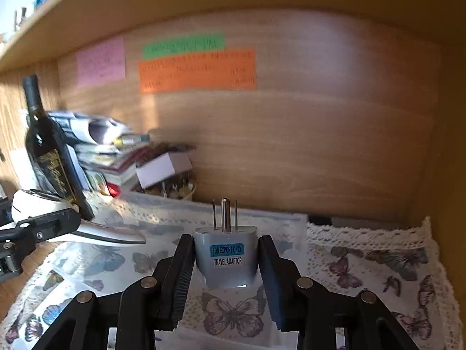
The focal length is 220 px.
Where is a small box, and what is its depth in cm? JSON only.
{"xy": [172, 163], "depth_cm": 32.2}
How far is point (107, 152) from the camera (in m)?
0.30
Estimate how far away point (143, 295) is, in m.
0.07
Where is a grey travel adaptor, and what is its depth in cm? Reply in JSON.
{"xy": [225, 250], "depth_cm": 9.7}
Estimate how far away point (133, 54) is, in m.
0.30
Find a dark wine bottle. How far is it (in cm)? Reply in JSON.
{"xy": [46, 142], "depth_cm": 23.3}
